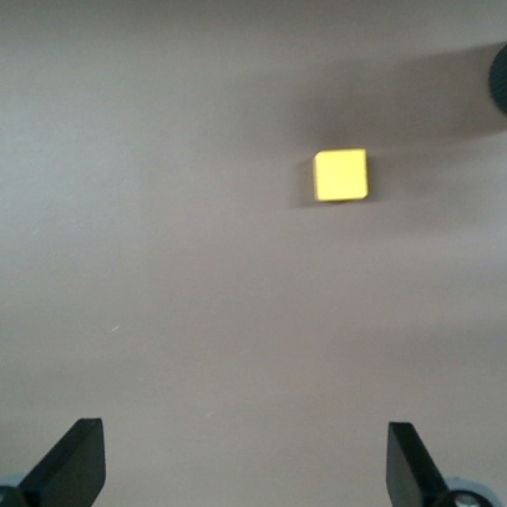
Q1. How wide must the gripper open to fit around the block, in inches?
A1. 2.2 inches.

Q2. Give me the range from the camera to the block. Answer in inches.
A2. 19.7 inches.

